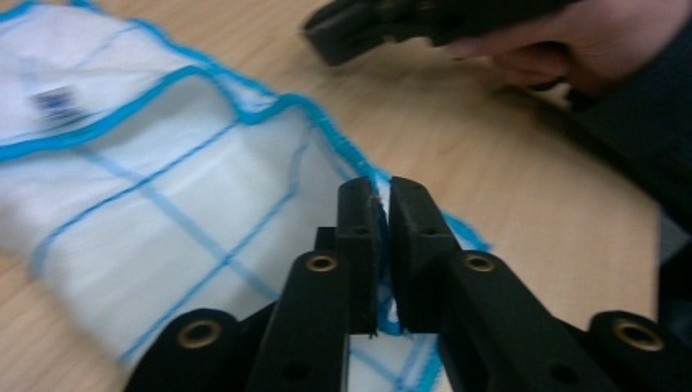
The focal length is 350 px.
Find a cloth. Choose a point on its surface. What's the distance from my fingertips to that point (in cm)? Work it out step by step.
Where the fingertips would meet: pixel (378, 216), depth ≈ 11.2 cm
Cloth: pixel (173, 167), depth ≈ 15.3 cm
Forward = object depth − fingertip depth = 15.3 − 11.2 = 4.1 cm
Right of the fingertips ≈ -8.5 cm
Down from the fingertips ≈ -1.9 cm
Distance = √(forward² + right² + down²) = √(4.1² + (-8.5)² + (-1.9)²) = 9.6 cm
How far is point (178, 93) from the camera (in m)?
0.162
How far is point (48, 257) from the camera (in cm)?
12.3
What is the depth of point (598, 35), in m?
0.161
